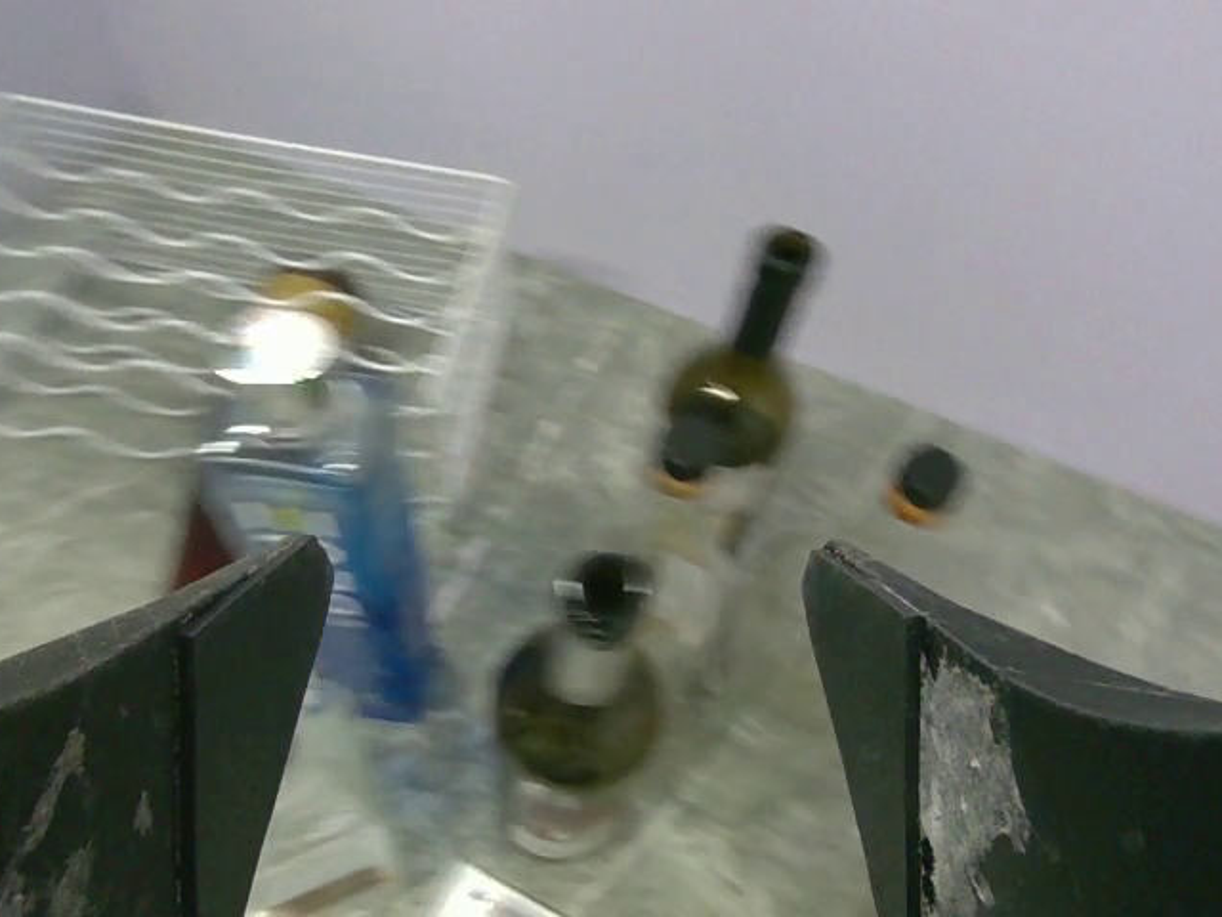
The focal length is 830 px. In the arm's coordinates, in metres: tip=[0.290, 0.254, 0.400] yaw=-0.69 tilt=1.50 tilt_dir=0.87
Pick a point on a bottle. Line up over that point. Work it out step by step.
Bottle: at (579, 692)
Spot straight below the gripper: (526, 899)
Gap right in the image ~ 0.013 m
Gap up in the image ~ 0.035 m
Image right, in the arm's axes = (cos(yaw), sin(yaw)) = (cos(-0.69), sin(-0.69)) = (0.771, -0.637)
Image up, in the arm's axes = (-sin(yaw), cos(yaw)) = (0.637, 0.771)
Move = gap right * image right + gap up * image up = 0.013 * (0.771, -0.637) + 0.035 * (0.637, 0.771) = (0.032, 0.019) m
Target = tip + move = (0.290, 0.254) + (0.032, 0.019) = (0.322, 0.273) m
Length of the move = sqrt(0.032**2 + 0.019**2) = 0.037 m
Lined up already (within 0.02 m)? 0.037 >= 0.02, so no
